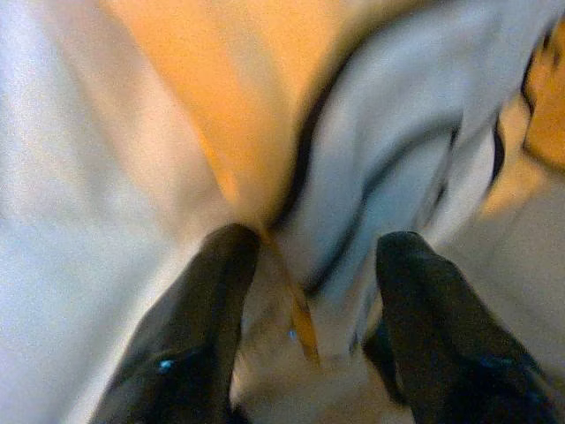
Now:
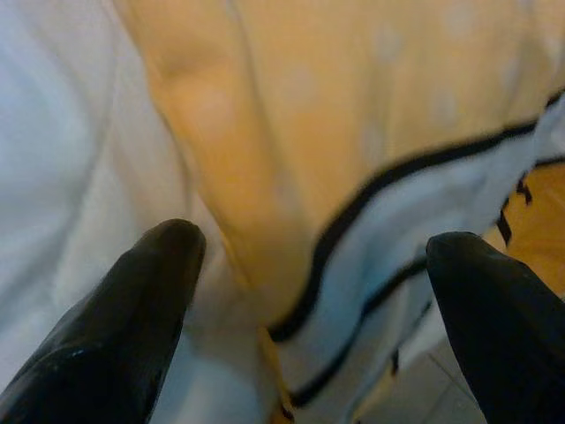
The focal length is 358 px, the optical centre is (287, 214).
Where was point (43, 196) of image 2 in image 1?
out of view
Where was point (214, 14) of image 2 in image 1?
out of view
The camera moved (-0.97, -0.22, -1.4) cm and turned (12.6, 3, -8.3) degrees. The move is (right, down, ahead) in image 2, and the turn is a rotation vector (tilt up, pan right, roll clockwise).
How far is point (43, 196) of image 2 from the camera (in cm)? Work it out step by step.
Match in image 1: out of view, so can't triangulate
Estimated depth ≈ 8.4 cm
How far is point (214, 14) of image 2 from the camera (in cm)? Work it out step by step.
Match in image 1: out of view, so can't triangulate
Estimated depth ≈ 8.6 cm
